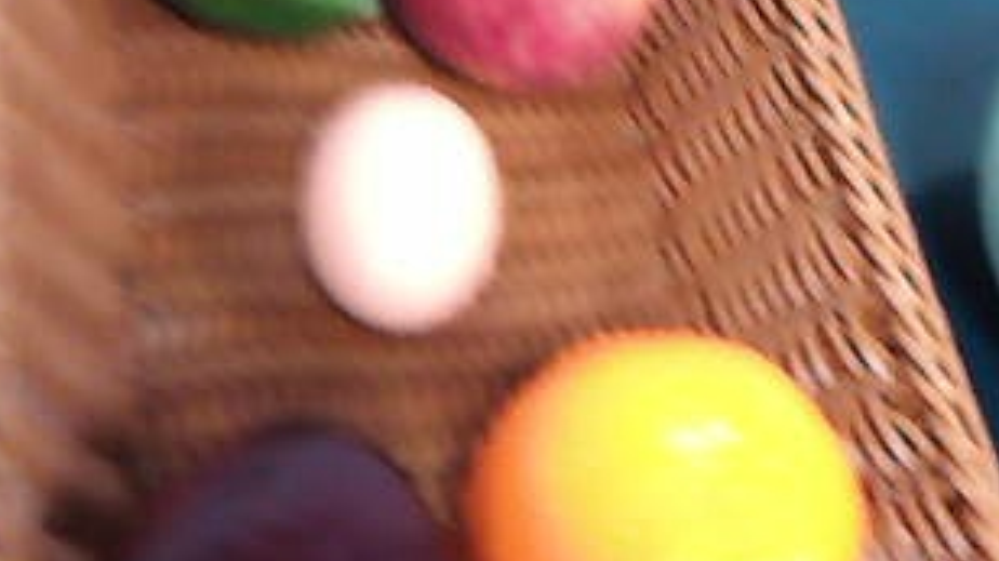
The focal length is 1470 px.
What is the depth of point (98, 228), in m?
0.316
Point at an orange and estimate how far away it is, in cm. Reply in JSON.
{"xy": [660, 497], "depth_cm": 26.6}
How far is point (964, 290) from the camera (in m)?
0.397
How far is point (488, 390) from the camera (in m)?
0.336
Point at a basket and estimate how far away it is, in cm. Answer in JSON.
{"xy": [128, 312], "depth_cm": 31.8}
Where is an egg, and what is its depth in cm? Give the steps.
Position in the image: (400, 215)
Endpoints: (400, 85), (400, 332)
Apparent size = 332 - 85 = 247 px
True size ≈ 5.5 cm
Depth = focal length * true size / apparent size = 1470 * 5.5 / 247 = 32.7 cm
